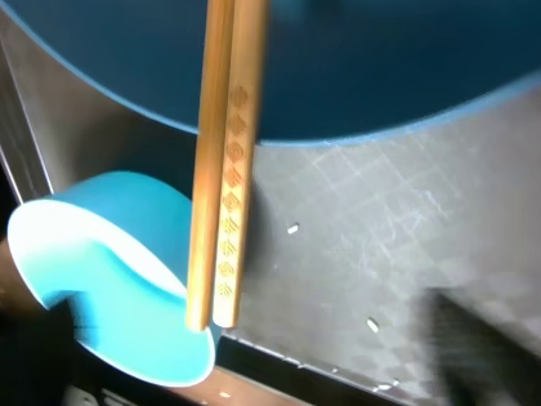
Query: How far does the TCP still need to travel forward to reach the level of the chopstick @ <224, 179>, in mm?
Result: 27
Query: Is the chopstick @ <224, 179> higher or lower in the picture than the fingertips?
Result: higher
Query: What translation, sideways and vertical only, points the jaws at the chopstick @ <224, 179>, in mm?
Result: left: 5, up: 24
